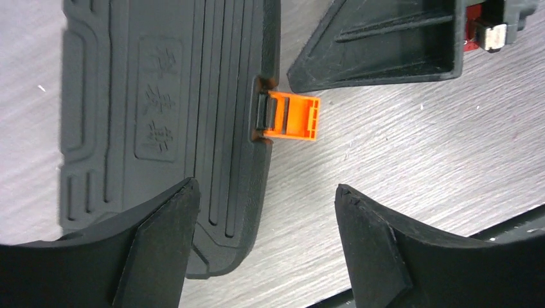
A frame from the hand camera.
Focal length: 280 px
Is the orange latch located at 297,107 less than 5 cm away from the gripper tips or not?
No
